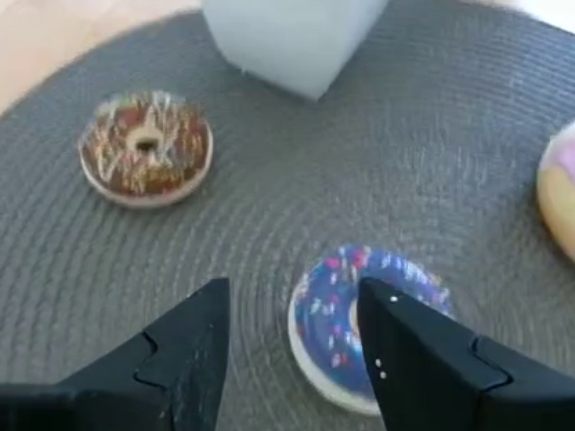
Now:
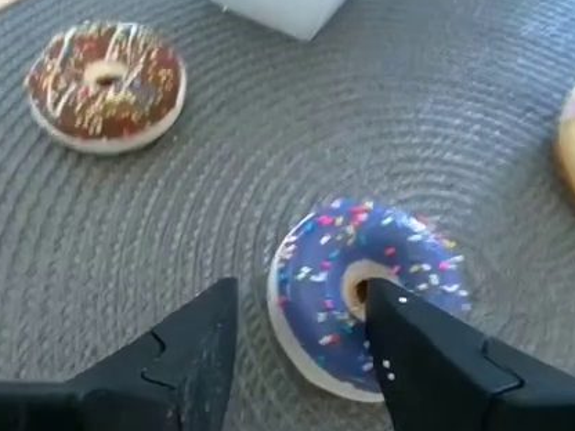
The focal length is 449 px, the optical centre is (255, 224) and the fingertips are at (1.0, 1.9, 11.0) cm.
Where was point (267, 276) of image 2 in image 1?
[287, 312]
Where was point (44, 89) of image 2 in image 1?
[96, 157]
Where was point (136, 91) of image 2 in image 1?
[172, 158]
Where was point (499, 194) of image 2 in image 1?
[486, 236]
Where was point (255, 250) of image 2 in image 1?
[275, 290]
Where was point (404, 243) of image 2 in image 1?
[401, 281]
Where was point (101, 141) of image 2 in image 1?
[144, 198]
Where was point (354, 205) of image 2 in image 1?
[356, 249]
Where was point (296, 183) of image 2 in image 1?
[309, 229]
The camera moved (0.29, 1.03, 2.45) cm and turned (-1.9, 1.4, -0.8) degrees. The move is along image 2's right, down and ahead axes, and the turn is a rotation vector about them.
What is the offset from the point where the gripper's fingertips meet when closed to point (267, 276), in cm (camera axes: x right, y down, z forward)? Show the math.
Match in image 1: (287, 312)
Lens distortion: small
With the camera's turn undone = (287, 312) rotated by (1.9, -1.4, 0.8) degrees = (275, 297)
Parallax in y = 297 - 276 = 21 px
Pixels from centre = 297 - 224 = 73 px
Depth = (focal length · move down - pixels from centre · move ahead) / parallax = (449 · 1.03 - 73 · 2.45) / 21 = (462.47 - 178.85) / 21 = 283.62 / 21 = 13.5 cm
Right of the camera = (x - centre x) · depth / focal length = (267 - 255) · 13.5 / 449 = 0.4 cm
Down from the camera = (y - centre y) · depth / focal length = (276 - 224) · 13.5 / 449 = 1.6 cm
From the fingertips = (right, down, depth) - fingertips = (0.4, 1.6, 13.5) - (1.0, 1.9, 11.0) = (-0.6, -0.3, 2.5) cm
Between the fingers? no
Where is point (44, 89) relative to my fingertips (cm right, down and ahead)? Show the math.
Match in image 1: (96, 157)
Lens distortion: small
With the camera's turn undone = (96, 157) rotated by (1.9, -1.4, 0.8) degrees = (84, 139)
Parallax in y = 139 - 89 = 50 px
Pixels from centre = 139 - 224 = -85 px
Depth = (focal length · move down - pixels from centre · move ahead) / parallax = (449 · 1.03 - (-85) · 2.45) / 50 = (462.47 - (-208.25)) / 50 = 670.72 / 50 = 13.4 cm
Right of the camera = (x - centre x) · depth / focal length = (44 - 255) · 13.4 / 449 = -6.3 cm
Down from the camera = (y - centre y) · depth / focal length = (89 - 224) · 13.4 / 449 = -4.0 cm
From the fingertips = (right, down, depth) - fingertips = (-6.3, -4.0, 13.4) - (1.0, 1.9, 11.0) = (-7.3, -5.9, 2.4) cm
Between the fingers? no
